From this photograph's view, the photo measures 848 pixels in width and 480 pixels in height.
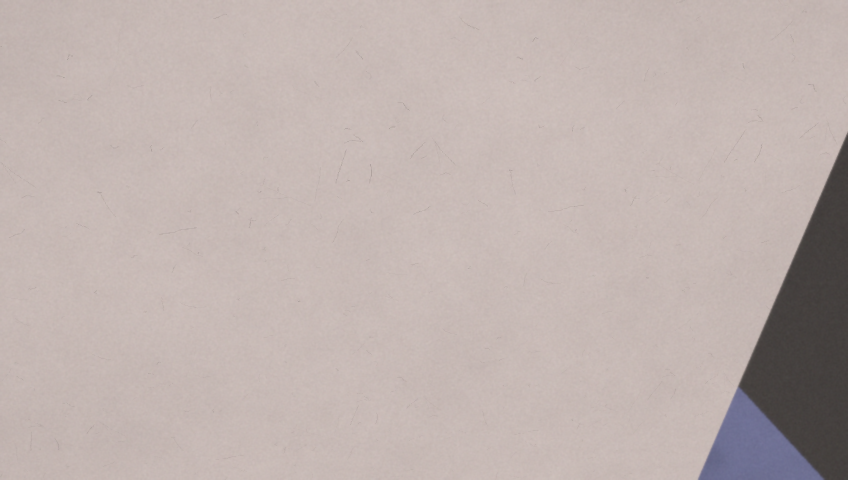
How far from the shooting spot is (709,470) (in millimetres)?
689

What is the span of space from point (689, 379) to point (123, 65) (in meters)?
0.159

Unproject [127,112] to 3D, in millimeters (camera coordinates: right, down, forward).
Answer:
(-53, -23, 151)

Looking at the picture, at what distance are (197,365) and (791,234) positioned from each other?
139 mm

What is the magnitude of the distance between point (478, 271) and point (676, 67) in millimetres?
60

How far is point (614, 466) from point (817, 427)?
41.06 inches

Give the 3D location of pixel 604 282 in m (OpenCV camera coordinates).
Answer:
(0.041, 0.010, 0.195)

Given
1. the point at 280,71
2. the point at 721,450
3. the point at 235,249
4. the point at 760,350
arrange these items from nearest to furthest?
the point at 280,71, the point at 235,249, the point at 721,450, the point at 760,350

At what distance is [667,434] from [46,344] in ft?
0.539

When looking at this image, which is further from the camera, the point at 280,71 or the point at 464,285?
the point at 464,285

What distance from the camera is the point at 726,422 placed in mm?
725

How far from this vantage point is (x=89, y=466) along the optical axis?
0.719ft

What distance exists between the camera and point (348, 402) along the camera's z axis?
0.701 feet

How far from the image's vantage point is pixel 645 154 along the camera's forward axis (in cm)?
17.1

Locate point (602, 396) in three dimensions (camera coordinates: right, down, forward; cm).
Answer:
(4.7, 4.1, 22.4)

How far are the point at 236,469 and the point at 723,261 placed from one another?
136mm

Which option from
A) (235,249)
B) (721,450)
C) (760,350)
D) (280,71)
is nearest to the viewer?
(280,71)

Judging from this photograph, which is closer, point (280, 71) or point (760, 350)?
point (280, 71)

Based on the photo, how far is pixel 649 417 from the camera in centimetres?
23.4

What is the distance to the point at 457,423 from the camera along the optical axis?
225mm

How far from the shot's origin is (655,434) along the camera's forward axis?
24.0 centimetres

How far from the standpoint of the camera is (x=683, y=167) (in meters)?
0.174
